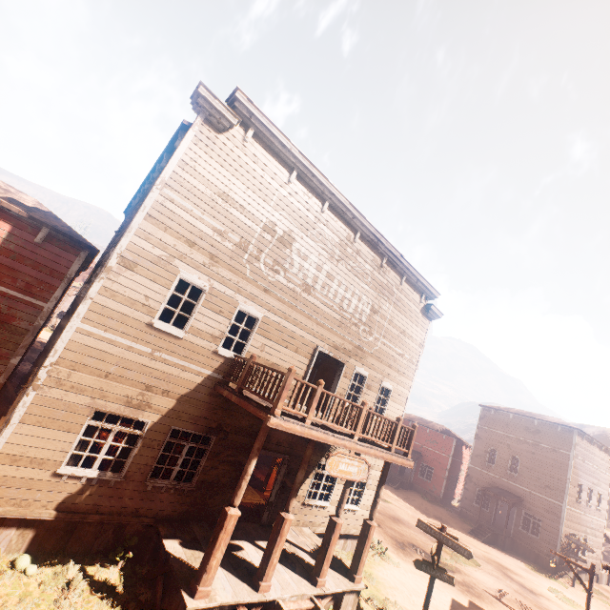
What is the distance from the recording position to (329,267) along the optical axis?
11922 millimetres

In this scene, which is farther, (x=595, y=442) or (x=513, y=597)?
(x=595, y=442)

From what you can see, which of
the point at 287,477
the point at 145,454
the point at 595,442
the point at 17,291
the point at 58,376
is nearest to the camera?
the point at 58,376

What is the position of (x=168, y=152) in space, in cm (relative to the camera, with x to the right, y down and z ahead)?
(-464, -515, 1034)

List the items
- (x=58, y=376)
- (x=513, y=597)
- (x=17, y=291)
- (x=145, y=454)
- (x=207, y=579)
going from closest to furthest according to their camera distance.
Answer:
(x=207, y=579)
(x=58, y=376)
(x=145, y=454)
(x=17, y=291)
(x=513, y=597)

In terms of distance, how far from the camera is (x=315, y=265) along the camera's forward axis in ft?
37.6

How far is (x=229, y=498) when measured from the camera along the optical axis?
31.5 feet

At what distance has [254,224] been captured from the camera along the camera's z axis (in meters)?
9.90

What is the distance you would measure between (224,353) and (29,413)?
4534 mm

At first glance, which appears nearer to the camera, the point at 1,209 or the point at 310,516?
the point at 1,209

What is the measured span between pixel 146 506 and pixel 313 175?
37.4 ft

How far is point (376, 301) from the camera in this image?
538 inches

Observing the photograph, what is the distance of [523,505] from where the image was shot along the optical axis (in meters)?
26.1

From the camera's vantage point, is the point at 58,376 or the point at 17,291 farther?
the point at 17,291

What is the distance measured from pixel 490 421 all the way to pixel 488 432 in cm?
106

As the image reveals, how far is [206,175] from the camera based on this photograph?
29.1 ft

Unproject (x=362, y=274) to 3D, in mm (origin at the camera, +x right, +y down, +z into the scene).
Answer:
(2473, -1328, 13078)

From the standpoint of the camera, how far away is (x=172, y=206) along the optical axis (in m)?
8.34

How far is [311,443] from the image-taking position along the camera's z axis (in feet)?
26.5

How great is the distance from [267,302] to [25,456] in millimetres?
6903

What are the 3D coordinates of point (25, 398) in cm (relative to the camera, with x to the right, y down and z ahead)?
(-606, 203, 661)

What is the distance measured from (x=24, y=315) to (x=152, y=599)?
811cm

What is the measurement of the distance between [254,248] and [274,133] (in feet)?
12.3
